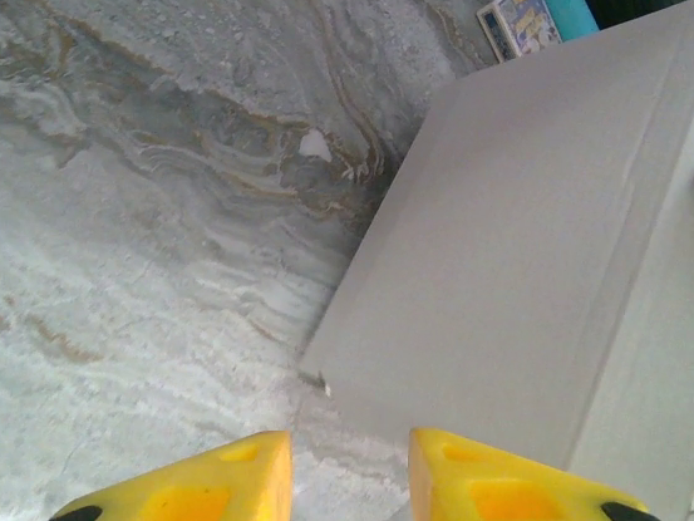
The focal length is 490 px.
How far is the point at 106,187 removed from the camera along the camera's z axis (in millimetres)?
230

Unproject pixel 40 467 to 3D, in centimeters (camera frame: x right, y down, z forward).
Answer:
(-13.4, 9.1, 21.0)

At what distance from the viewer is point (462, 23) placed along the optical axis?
0.366 meters

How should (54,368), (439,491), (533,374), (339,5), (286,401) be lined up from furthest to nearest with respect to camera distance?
1. (339,5)
2. (286,401)
3. (54,368)
4. (533,374)
5. (439,491)

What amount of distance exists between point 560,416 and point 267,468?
0.351 feet

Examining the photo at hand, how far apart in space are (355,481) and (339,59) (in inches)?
10.22

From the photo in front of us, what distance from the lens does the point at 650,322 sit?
5.88 inches

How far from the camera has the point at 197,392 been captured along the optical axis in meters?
0.249

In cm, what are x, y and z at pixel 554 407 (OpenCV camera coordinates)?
(6.3, 4.5, 14.8)

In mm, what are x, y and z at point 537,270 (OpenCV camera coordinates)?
(68, 4, 176)

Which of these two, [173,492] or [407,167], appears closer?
[173,492]

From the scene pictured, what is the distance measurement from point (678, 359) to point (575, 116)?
10.0cm

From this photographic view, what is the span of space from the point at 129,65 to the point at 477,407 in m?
0.220

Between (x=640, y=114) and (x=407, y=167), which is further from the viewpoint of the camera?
(x=407, y=167)

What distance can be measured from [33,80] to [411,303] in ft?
0.637

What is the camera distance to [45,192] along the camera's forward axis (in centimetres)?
21.6

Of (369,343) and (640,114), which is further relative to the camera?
(369,343)

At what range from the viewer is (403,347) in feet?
0.691

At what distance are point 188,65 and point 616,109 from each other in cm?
20.0

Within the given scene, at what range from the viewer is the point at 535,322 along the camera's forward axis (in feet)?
0.547

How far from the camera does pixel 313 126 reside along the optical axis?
29.3 centimetres

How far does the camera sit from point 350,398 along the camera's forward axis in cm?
22.9

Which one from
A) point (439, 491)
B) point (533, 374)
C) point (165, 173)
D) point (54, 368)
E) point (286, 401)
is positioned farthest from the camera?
point (286, 401)
